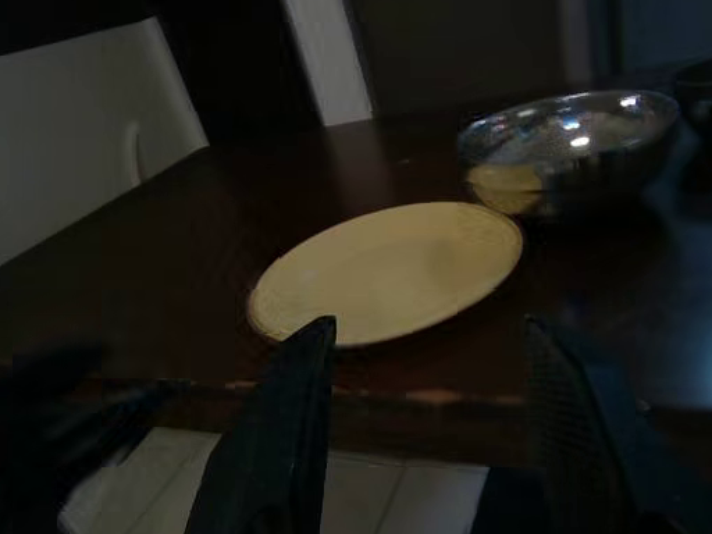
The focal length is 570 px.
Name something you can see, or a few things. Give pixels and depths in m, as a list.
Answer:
- plate (391,273): 0.414 m

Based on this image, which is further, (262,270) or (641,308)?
(262,270)

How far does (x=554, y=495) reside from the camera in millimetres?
86

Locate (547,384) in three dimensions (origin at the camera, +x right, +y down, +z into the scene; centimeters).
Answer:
(3.1, 1.9, 9.2)

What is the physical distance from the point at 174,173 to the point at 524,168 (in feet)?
2.428

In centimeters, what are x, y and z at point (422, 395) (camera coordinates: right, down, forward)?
(3.5, 6.8, 29.9)

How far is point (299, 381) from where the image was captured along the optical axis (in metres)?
0.083

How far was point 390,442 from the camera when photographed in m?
0.319

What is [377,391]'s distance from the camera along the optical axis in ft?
1.019

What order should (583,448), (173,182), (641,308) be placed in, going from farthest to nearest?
(173,182) → (641,308) → (583,448)

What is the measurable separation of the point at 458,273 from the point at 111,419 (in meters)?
0.230

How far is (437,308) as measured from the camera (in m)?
0.353

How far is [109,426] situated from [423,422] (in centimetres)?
16.6

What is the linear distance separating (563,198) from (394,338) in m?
0.155

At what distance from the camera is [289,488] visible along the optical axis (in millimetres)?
66

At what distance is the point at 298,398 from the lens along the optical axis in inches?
3.12

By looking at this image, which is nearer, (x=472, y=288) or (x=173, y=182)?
(x=472, y=288)

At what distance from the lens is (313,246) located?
483mm
